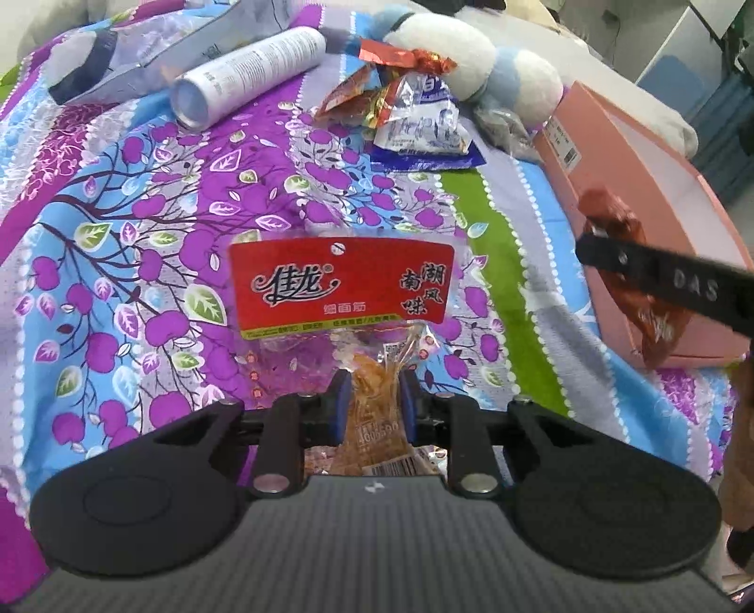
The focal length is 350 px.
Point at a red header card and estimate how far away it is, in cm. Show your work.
Pixel: (291, 284)
Endpoints: (235, 292), (451, 273)
Size in pixels = sqrt((451 - 235)^2 + (292 - 273)^2) = 217 px
True size: about 10.5 cm
Depth = focal length * true size / size in pixels = 350 * 10.5 / 217 = 16.9 cm
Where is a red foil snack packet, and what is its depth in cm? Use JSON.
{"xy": [660, 322], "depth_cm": 14.9}
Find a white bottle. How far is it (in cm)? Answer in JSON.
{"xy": [205, 94], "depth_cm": 23.3}
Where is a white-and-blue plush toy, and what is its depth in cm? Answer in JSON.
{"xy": [524, 84], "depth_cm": 34.5}
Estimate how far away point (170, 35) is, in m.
0.272
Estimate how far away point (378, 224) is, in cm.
26.2
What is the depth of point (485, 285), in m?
0.253
